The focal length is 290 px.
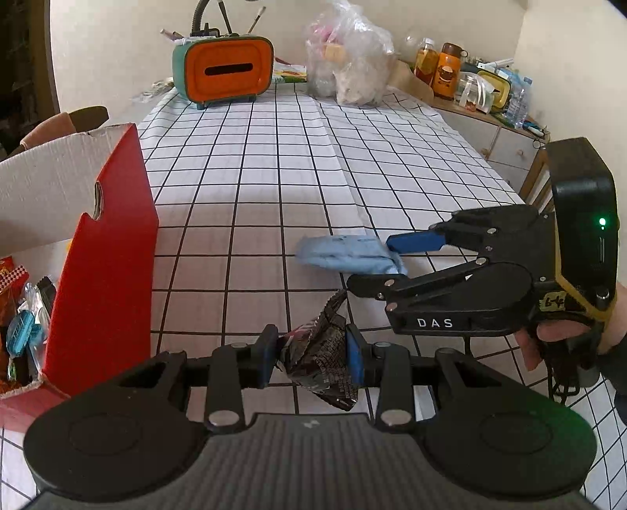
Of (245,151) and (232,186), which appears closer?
(232,186)

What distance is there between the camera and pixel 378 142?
45.8 centimetres

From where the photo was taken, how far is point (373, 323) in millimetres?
217

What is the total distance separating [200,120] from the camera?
1.518 ft

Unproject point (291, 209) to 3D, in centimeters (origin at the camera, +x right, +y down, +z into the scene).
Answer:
(-1.9, -5.4, 30.1)

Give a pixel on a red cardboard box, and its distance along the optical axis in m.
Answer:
(102, 255), 0.132 m

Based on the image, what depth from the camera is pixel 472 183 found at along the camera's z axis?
1.335 feet

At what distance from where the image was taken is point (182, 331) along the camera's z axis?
0.193m

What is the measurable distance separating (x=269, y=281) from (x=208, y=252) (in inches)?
2.50

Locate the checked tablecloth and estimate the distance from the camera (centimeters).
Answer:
(255, 176), 34.0 centimeters

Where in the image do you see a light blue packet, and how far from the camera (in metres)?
(341, 255), 0.234 metres

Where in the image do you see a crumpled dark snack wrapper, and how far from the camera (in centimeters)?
(317, 360), 12.3 centimeters

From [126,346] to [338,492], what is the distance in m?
0.149

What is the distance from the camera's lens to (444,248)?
11.28 inches

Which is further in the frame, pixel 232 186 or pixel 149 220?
pixel 232 186

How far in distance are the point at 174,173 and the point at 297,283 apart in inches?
9.00

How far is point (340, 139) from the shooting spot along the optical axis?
44.3 centimetres

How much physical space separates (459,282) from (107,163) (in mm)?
225

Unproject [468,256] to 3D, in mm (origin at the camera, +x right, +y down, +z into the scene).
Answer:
(170, -5, 283)

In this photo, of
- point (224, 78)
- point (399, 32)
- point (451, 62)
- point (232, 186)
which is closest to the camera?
point (232, 186)

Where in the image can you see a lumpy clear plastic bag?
(348, 66)

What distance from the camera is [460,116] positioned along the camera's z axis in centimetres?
70.2
